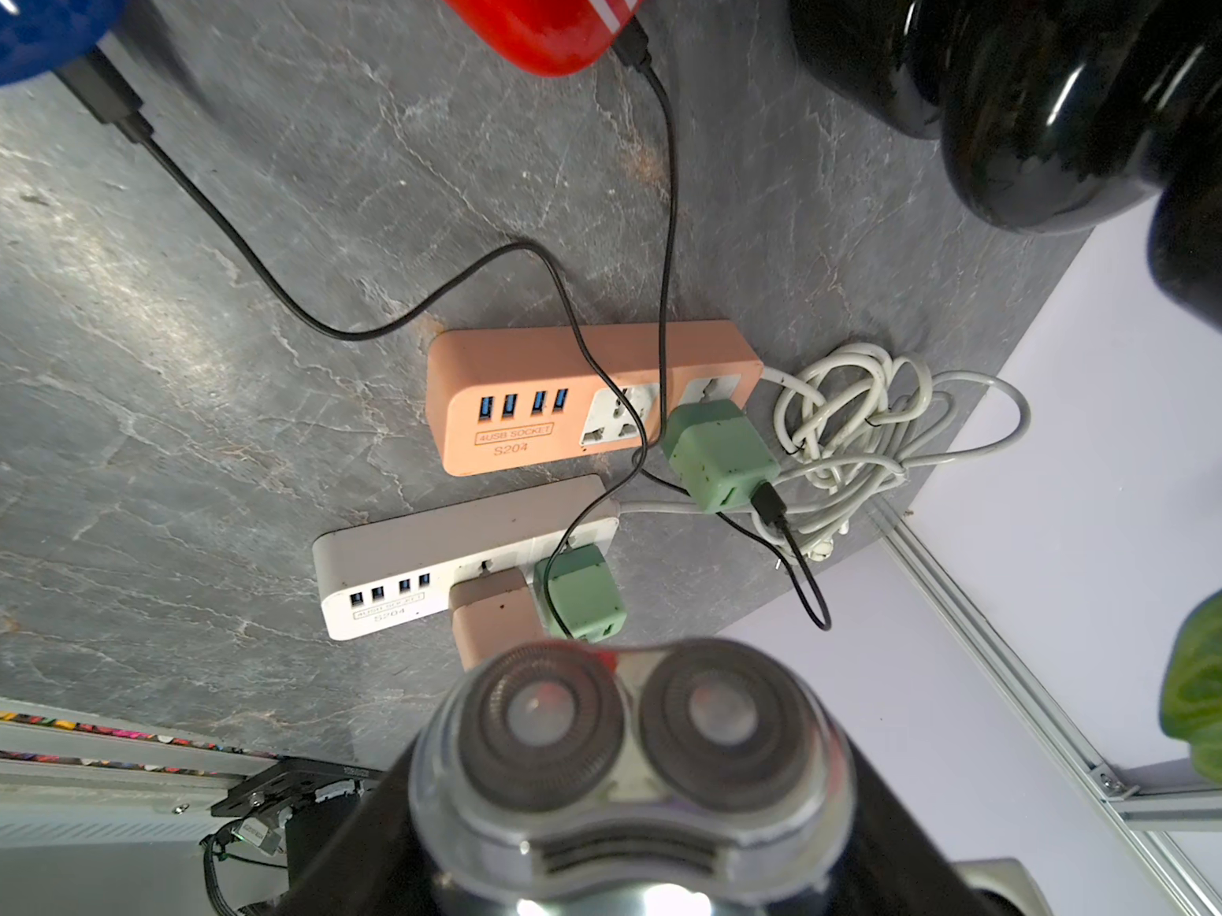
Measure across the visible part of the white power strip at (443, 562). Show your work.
Actual size ≈ 11.9 cm
Edges: (319, 590), (560, 536)
Size in the image = √((560 − 319)² + (590 − 536)²) = 247 px
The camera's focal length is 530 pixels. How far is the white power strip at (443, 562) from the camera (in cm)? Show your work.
Depth = focal length × actual size / size in the image = 530 × 11.9 / 247 = 25.5 cm
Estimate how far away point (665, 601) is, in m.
0.559
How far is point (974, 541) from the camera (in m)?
0.713
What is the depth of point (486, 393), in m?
0.198
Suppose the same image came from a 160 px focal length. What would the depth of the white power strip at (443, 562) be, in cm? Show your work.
Depth = focal length × actual size / size in the image = 160 × 11.9 / 247 = 7.7 cm
